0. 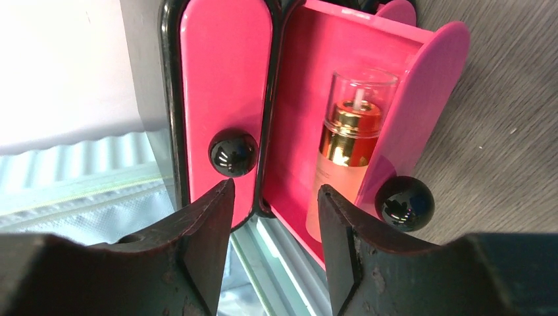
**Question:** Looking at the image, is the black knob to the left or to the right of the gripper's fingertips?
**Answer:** right

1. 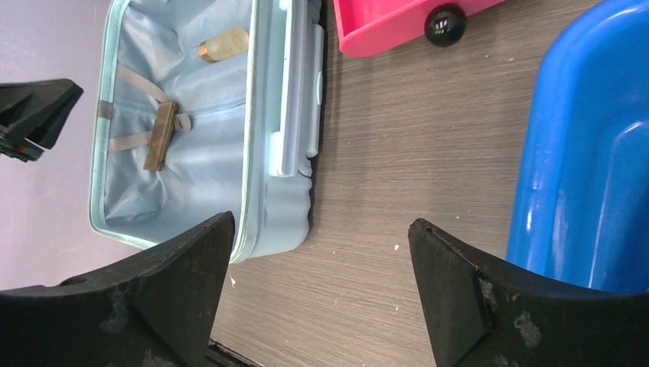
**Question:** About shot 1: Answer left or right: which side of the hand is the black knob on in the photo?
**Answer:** right

